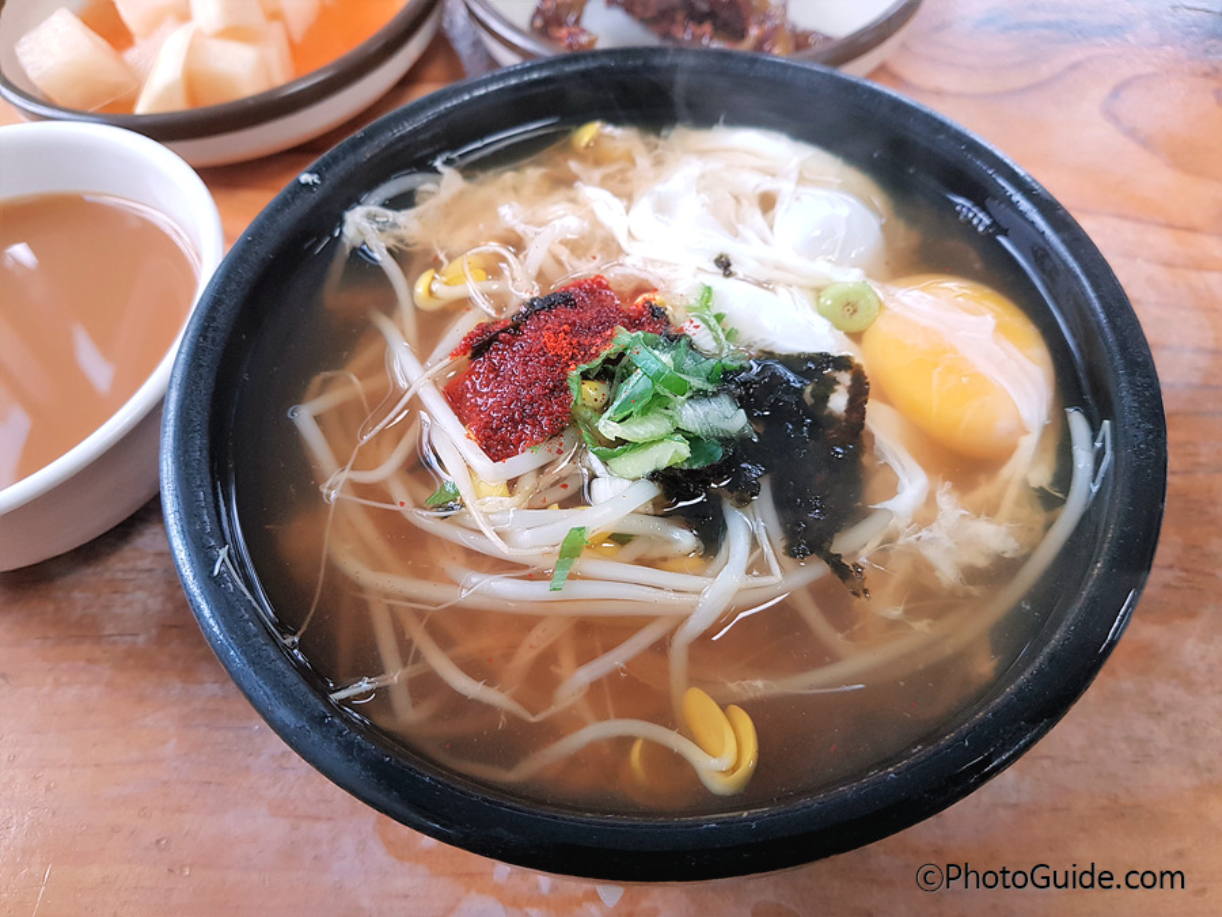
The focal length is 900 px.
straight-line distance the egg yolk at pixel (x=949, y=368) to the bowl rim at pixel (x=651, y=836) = 0.11 meters
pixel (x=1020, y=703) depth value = 0.14 meters
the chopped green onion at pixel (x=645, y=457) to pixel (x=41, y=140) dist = 0.16 meters
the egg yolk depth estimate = 0.19 meters
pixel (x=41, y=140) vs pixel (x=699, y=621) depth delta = 0.04 meters
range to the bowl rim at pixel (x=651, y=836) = 0.13 meters
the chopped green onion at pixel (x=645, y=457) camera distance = 0.17 meters
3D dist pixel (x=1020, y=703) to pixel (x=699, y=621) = 0.06 meters
